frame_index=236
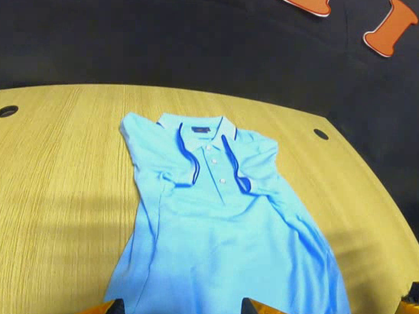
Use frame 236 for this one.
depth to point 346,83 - 66 centimeters
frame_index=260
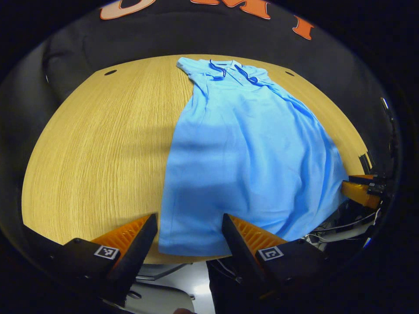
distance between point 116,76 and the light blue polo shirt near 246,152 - 51 centimeters
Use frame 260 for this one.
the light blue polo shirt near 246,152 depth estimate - 19 centimeters
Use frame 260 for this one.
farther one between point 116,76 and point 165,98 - Point 116,76
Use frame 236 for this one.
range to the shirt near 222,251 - 29 centimeters
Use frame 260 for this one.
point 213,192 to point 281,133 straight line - 17 centimeters
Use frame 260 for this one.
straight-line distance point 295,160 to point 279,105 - 16 centimeters
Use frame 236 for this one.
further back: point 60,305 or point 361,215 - Point 361,215
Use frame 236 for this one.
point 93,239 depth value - 25 centimeters
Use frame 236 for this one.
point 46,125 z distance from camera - 41 centimeters
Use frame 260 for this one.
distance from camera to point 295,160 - 19 centimeters
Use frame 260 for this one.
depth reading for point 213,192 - 16 centimeters
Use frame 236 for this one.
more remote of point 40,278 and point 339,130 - Point 339,130
